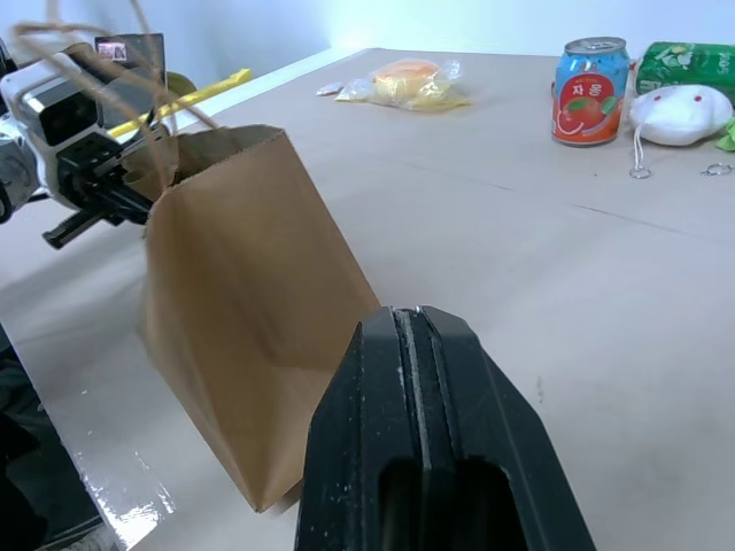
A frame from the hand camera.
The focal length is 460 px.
Operator: Seen from the camera, which is farther off, pixel x=462, y=207 or pixel x=268, y=142?
Robot: pixel x=462, y=207
Operator: What is the Euclidean distance between pixel x=563, y=243 and pixel x=462, y=207, in metres?
Robot: 0.092
Operator: Let me know the depth of pixel x=577, y=117. Answer in metres.
Robot: 0.418
Operator: Check whether the distance from the camera to pixel x=563, y=243 exceeds 0.13 m. True or false?
Robot: true
